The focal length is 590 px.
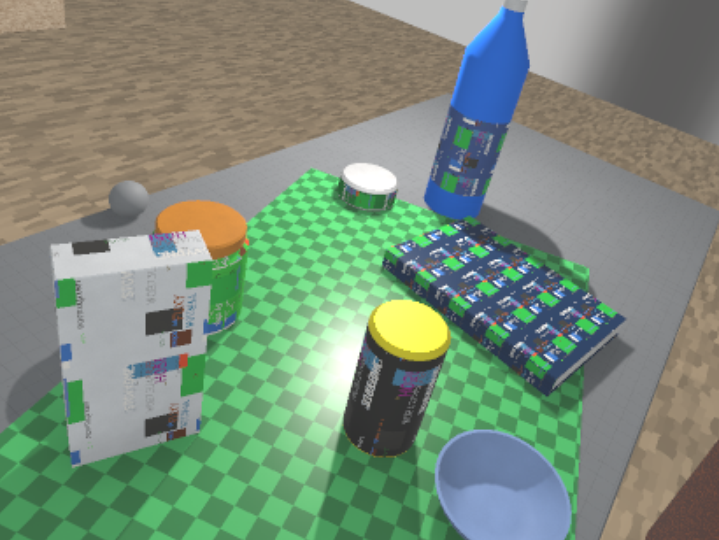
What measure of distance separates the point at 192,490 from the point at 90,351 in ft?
0.443

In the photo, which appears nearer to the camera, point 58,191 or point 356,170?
point 356,170

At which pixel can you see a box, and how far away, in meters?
(132, 339), 0.408 meters

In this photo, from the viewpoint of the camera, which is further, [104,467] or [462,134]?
[462,134]

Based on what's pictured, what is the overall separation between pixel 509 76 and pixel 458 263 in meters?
0.250

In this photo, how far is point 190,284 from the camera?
15.76 inches

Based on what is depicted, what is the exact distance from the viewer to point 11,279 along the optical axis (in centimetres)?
59.9

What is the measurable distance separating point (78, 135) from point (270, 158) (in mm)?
1946

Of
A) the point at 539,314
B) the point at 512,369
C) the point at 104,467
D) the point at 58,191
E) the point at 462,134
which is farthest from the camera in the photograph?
the point at 58,191

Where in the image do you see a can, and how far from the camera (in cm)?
(395, 377), 45.0 cm

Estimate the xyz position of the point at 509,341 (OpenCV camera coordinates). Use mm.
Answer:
(158, 74, 618)

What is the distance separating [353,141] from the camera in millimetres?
1002

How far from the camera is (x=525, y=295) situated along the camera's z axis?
68.8 cm

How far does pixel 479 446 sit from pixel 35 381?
0.371 metres

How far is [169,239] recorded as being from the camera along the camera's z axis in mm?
405

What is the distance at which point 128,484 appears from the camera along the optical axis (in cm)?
45.6

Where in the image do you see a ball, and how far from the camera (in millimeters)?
[128, 198], 685 millimeters

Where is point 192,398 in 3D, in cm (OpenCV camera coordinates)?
(-12.6, 9.7, 47.0)

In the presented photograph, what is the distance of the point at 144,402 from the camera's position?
0.450 m

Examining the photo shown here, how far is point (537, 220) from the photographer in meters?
0.901
